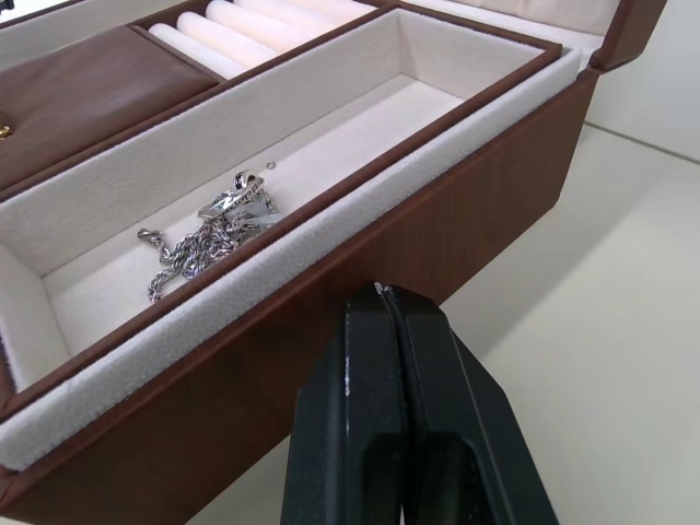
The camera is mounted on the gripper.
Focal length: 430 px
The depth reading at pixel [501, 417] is 2.4 in.
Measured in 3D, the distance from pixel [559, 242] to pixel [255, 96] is 4.8 in.
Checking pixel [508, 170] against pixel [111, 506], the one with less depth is pixel [111, 506].
